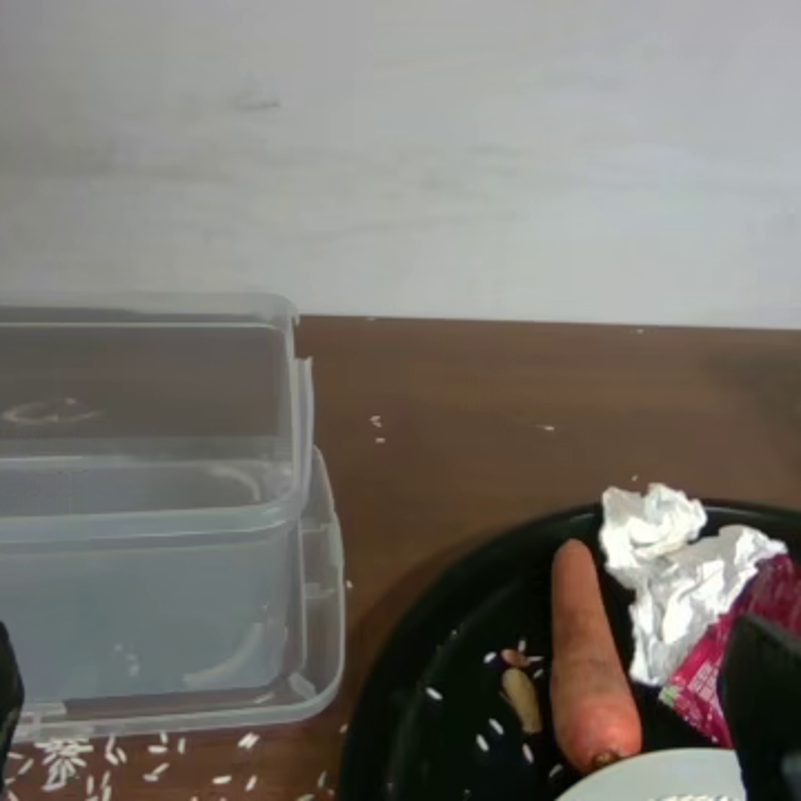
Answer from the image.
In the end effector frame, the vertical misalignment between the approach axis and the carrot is 5.6 inches down.
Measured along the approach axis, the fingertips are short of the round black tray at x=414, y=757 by 4.4 inches.
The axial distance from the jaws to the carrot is 4.6 inches.
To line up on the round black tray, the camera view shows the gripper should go down.
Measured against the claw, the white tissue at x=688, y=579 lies right.
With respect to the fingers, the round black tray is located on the right.
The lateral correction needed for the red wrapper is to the right.
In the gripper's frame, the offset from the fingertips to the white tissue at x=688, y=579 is 5.6 inches right, 5.6 inches down and 7.3 inches forward.
